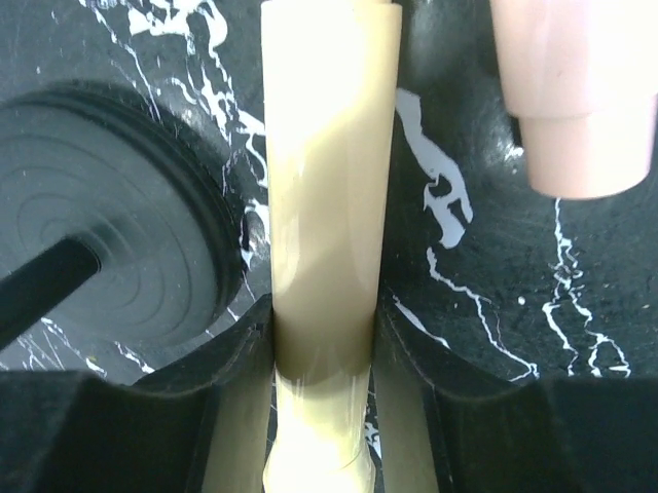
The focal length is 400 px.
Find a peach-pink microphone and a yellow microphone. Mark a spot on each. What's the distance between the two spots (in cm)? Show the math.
Peach-pink microphone: at (576, 92), depth ≈ 7.7 cm
Yellow microphone: at (329, 205), depth ≈ 10.0 cm
Gap across the image ≈ 5.2 cm
Depth gap = 10.0 − 7.7 = 2.3 cm
Total distance = √(gap across the image² + depth gap²) = √(5.2² + 2.3²) = 5.7 cm
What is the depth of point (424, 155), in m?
0.117
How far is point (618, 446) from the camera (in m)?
0.030
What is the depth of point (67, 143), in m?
0.128
